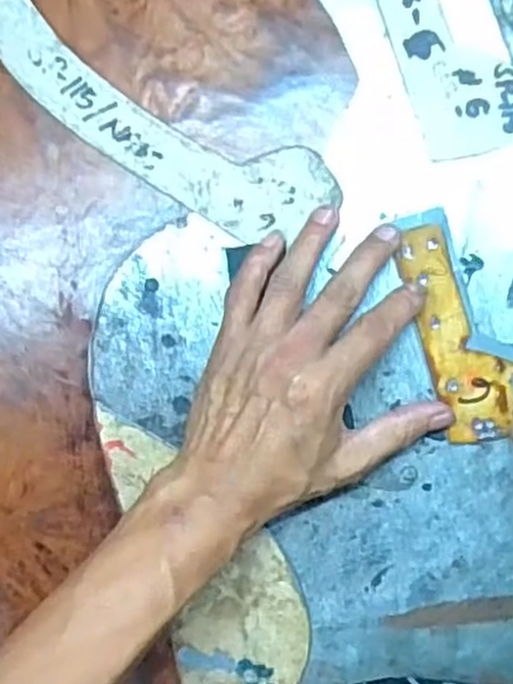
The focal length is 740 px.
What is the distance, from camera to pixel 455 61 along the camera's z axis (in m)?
0.387

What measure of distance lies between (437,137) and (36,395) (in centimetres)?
25.6

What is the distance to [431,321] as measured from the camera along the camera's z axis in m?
0.395

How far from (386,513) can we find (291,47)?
0.252 meters

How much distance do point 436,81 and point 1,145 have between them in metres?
0.232

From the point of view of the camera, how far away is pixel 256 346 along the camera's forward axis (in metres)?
0.369

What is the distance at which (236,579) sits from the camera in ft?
1.343

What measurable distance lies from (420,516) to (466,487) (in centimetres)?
2.9

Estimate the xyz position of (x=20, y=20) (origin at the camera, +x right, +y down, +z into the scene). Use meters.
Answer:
(-0.123, -0.167, 0.392)

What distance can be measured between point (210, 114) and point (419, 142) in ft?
0.363

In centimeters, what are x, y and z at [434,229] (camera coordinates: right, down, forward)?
(9.3, -5.9, 39.1)

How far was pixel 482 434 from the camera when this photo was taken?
394mm

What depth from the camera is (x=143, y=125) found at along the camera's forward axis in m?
0.396

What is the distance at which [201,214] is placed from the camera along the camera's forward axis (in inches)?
15.72

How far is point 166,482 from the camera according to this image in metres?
0.369

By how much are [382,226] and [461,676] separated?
0.247 m

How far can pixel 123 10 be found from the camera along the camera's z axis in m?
0.392

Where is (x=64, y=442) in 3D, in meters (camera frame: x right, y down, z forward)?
(-0.107, 0.056, 0.410)
